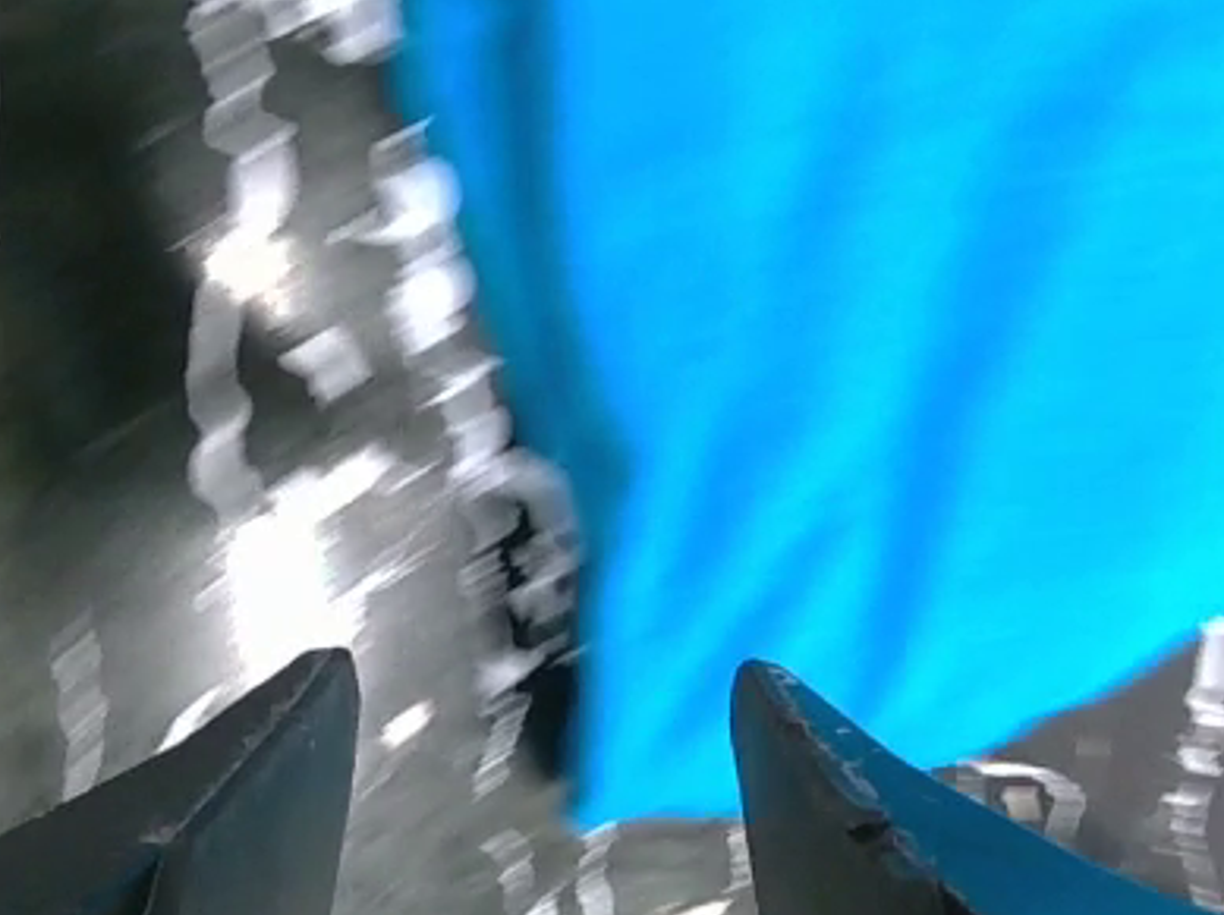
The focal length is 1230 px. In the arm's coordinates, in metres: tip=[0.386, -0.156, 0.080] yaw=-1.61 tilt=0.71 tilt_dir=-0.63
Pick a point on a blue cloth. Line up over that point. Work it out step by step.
Blue cloth: pixel (970, 152)
Going straight down, the gripper lands at: (370, 530)
Offset right in the image ≈ 0.099 m
Offset up in the image ≈ 0.064 m
Image right, in the arm's axes = (cos(yaw), sin(yaw)) = (cos(-1.61), sin(-1.61)) = (-0.039, -0.999)
Image up, in the arm's axes = (-sin(yaw), cos(yaw)) = (0.999, -0.039)
Move = offset right · image right + offset up · image up = 0.099 · (-0.039, -0.999) + 0.064 · (0.999, -0.039) = (0.060, -0.101) m
Goal = tip + move = (0.386, -0.156) + (0.060, -0.101) = (0.446, -0.257) m
Distance to move = √(0.060² + (-0.101)²) = 0.117 m
Already lined up (within 0.02 m)? 0.117 ≥ 0.02, so no
